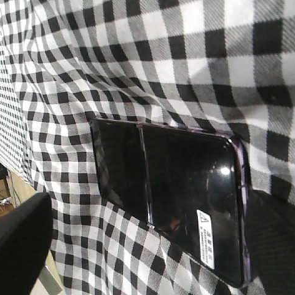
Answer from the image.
In which lateral direction, left or right, does the phone located at (168, 196) sit relative to the gripper? -> The phone located at (168, 196)? right.
Move the end effector until it points at the checked sheet located at (199, 61) — how far in each direction, sideways and vertical? -> That's 0.018m to the right and 0.057m up.
Find the depth of the phone located at (168, 196). -> About 0.177m.
Give the along-axis distance from the fingertip plane to the checked sheet located at (199, 61). -> That'd be 0.015m.
